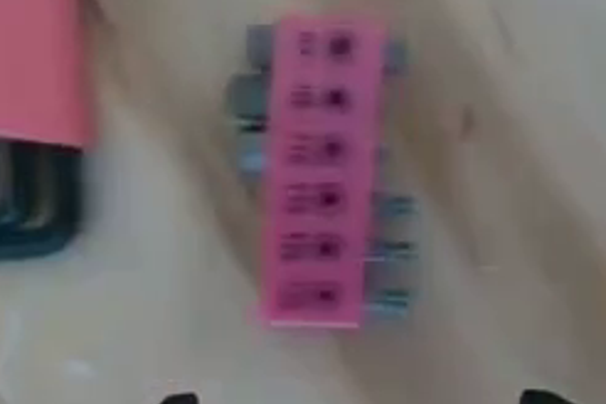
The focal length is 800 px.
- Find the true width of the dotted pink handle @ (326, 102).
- 0.018 m.
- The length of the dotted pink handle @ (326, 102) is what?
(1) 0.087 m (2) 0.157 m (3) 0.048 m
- (3)
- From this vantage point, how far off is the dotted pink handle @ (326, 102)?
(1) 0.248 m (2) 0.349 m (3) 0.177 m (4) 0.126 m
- (4)
